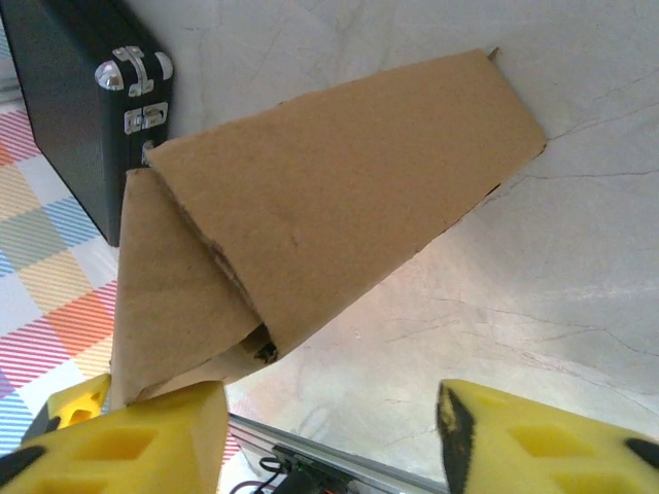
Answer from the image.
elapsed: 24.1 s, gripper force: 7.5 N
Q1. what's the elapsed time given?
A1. The elapsed time is 24.1 s.

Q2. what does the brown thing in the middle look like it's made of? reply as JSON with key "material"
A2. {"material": "cardboard"}

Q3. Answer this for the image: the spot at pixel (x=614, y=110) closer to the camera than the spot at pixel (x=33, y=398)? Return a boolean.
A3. true

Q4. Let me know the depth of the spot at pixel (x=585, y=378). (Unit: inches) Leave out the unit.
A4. 8.6

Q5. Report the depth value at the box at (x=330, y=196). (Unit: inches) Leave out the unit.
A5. 4.2

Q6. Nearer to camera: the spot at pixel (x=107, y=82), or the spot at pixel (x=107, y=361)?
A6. spot at pixel (x=107, y=82)

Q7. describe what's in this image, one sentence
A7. A brown cardboard piece or box with a folded flap sits on a pale marbled surface between yellow gripper fingers, next to a black case with silver latches and a colorful checkered cloth.

